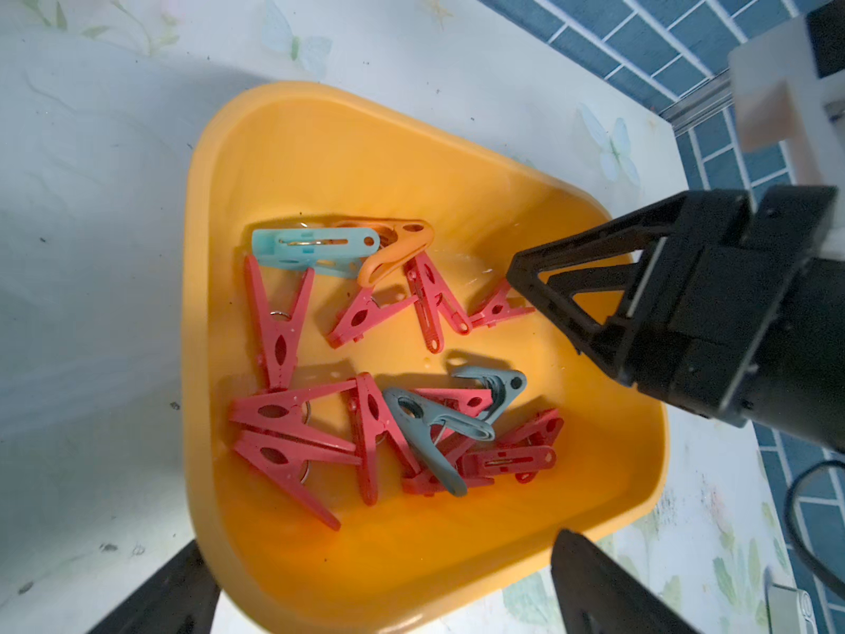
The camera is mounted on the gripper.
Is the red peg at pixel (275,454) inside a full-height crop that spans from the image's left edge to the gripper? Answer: Yes
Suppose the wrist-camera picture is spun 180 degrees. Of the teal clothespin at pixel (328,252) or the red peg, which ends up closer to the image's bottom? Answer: The teal clothespin
